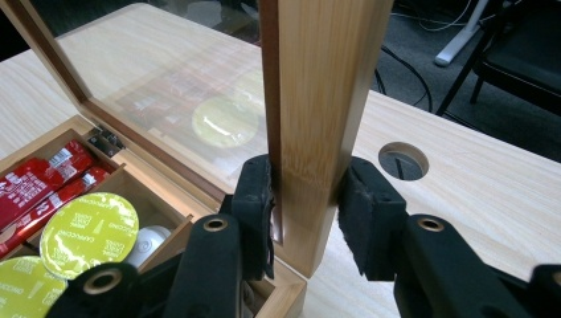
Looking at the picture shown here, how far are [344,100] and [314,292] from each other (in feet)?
0.637

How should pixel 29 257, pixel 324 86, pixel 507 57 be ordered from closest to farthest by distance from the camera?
1. pixel 324 86
2. pixel 29 257
3. pixel 507 57

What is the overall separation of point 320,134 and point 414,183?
0.240 m

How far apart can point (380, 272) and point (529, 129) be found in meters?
1.510

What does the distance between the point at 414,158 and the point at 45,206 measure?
12.54 inches

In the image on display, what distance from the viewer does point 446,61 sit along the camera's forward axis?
4.690 ft

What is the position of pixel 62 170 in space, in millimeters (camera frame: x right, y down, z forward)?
(-159, 8, 209)

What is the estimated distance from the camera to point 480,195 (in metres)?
0.269

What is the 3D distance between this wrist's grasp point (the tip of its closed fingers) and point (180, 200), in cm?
10.5

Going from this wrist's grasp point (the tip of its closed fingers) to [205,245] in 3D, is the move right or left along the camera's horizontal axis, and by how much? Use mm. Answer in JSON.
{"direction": "left", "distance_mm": 25}

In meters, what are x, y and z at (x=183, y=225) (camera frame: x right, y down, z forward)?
(-0.059, 0.041, 0.176)

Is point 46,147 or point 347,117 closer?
point 347,117

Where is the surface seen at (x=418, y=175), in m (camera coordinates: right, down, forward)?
(0.143, 0.017, 0.295)

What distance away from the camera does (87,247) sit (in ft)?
0.556

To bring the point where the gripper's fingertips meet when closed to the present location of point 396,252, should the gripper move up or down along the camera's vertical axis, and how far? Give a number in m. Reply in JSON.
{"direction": "down", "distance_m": 0.018}

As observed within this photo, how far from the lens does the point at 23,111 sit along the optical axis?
1.163 feet

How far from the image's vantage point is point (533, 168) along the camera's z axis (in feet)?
0.938

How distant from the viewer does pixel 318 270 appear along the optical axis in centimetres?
22.9

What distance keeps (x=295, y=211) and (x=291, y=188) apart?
11mm

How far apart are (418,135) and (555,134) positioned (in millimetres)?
1293

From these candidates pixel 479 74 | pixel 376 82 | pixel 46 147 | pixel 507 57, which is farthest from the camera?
pixel 376 82

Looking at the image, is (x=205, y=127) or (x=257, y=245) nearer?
(x=257, y=245)

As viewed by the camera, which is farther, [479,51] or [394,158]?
[479,51]

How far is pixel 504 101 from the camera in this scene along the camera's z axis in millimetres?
1286

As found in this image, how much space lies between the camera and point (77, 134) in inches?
8.95

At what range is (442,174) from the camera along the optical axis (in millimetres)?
285

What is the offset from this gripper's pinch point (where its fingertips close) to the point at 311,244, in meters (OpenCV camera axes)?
(0.004, 0.027, 0.000)
